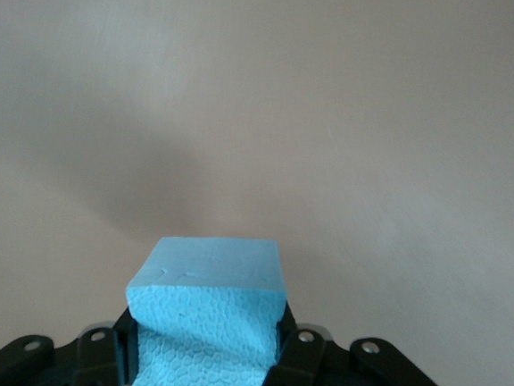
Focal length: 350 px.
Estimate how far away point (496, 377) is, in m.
0.295
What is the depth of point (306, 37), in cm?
26.0
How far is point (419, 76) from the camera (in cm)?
26.1
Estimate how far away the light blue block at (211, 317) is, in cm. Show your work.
Real size ~ 5.5 cm
Opposite edges: (134, 317), (280, 317)
Size in the image = 280 - 134 = 146 px
Distance from the camera = focal length * real size / size in the image = 350 * 5.5 / 146 = 13.2 cm
